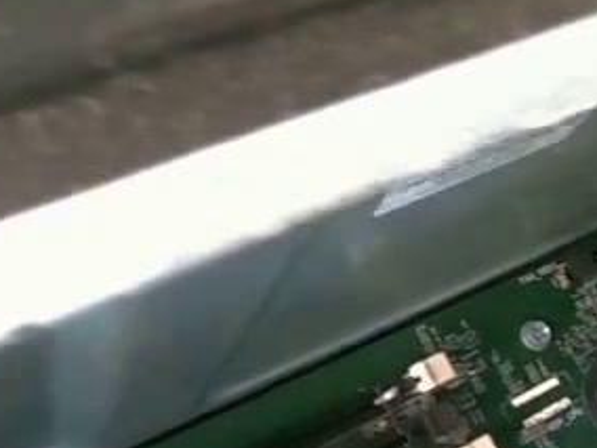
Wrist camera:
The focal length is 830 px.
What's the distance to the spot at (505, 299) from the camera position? The spot at (505, 299) sits about 21.6 cm away.
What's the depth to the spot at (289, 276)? Around 11.2 cm.
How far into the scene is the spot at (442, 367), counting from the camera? 18.3 cm, roughly.
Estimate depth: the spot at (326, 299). 14.3 cm.
